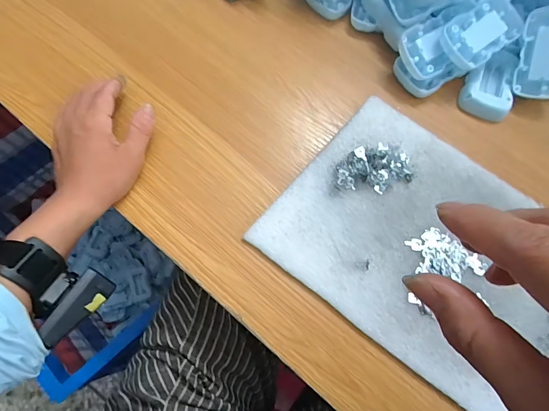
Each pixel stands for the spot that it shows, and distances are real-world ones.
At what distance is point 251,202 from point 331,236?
0.279 feet

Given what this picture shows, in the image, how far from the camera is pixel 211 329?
38.9 cm

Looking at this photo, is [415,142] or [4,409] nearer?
[415,142]

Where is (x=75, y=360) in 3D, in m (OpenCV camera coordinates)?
(-0.353, 0.277, 0.628)

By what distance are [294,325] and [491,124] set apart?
303 mm

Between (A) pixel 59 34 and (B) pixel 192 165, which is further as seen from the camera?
(A) pixel 59 34

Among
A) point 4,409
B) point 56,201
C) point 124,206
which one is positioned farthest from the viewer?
point 4,409

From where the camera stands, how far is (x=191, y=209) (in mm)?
341

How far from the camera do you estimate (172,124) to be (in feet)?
1.22

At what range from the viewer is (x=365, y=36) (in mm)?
419

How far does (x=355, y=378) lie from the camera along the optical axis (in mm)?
295

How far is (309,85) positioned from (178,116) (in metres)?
0.15

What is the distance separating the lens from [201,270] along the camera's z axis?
322mm

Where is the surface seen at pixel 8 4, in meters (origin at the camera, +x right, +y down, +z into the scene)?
(-0.308, -0.232, 0.420)

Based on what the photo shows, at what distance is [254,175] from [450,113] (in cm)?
22.9

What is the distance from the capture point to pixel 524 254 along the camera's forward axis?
10.5 centimetres

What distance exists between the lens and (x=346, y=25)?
42.5 centimetres

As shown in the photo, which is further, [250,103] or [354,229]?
[250,103]

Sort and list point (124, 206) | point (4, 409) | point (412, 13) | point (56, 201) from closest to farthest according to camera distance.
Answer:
1. point (56, 201)
2. point (124, 206)
3. point (412, 13)
4. point (4, 409)

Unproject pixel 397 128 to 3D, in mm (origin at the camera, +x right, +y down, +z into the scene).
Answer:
(130, -81, 370)

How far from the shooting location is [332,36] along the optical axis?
0.42 metres

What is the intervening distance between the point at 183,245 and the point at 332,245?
0.456 feet

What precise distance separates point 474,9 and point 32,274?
48.1cm
